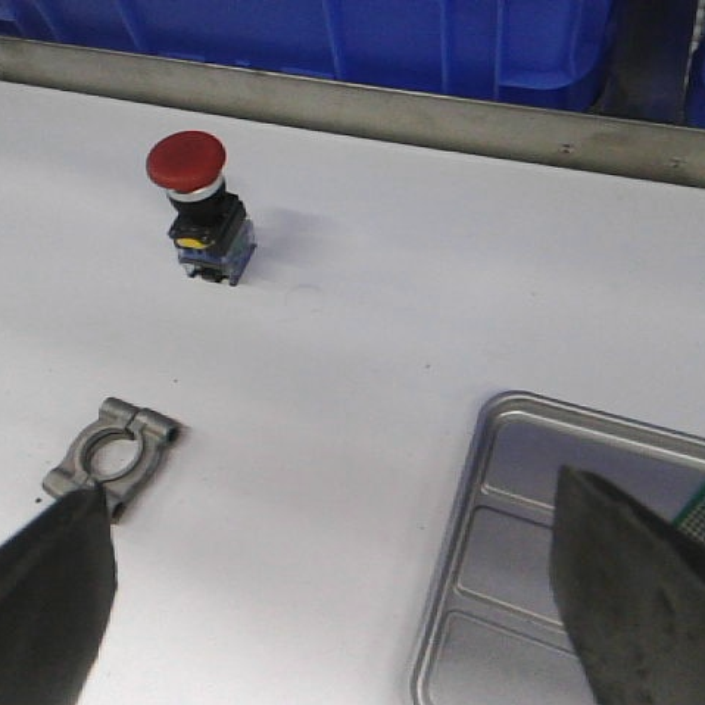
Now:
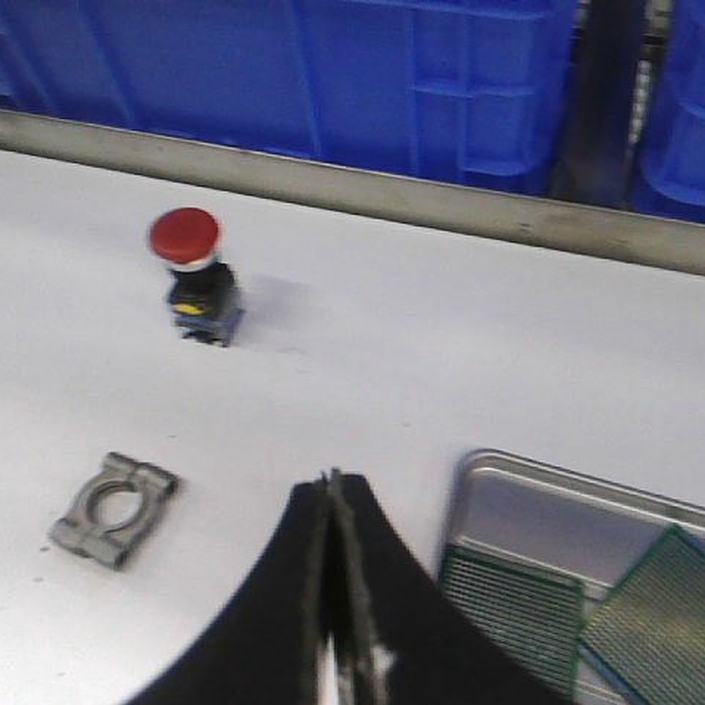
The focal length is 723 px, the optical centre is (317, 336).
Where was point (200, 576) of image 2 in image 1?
[202, 527]
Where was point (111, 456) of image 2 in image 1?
[109, 402]
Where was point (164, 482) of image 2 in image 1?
[164, 428]
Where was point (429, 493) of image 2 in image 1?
[451, 441]
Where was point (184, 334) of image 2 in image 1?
[190, 272]
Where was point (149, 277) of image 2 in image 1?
[153, 211]
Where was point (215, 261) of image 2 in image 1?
[221, 190]
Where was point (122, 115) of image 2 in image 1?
[132, 39]
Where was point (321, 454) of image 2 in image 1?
[334, 398]
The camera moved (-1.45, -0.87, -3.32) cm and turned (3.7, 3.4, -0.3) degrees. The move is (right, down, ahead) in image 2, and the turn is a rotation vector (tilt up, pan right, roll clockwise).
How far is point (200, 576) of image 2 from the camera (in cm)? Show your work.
Same point in image 1: (202, 527)
Lens distortion: small
Corrected for the turn = (202, 527) rotated by (-3.7, -3.4, 0.3) degrees = (154, 580)
Shift in x = 154 - 200 = -46 px
Pixels from centre = 154 - 317 = -163 px
Depth = (focal length * move right - pixels from centre * move ahead) / shift = (723 * (-1.45) - (-163) * (-3.32)) / (-46) = (-1048.35 - 541.16) / (-46) = -1589.51 / (-46) = 34.6 cm
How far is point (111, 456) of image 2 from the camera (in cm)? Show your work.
Same point in image 1: (109, 402)
Lens distortion: small
Corrected for the turn = (109, 402) rotated by (-3.7, -3.4, 0.3) degrees = (59, 450)
Shift in x = 59 - 111 = -52 px
Pixels from centre = 59 - 317 = -258 px
Depth = (focal length * move right - pixels from centre * move ahead) / shift = (723 * (-1.45) - (-258) * (-3.32)) / (-52) = (-1048.35 - 856.56) / (-52) = -1904.91 / (-52) = 36.6 cm
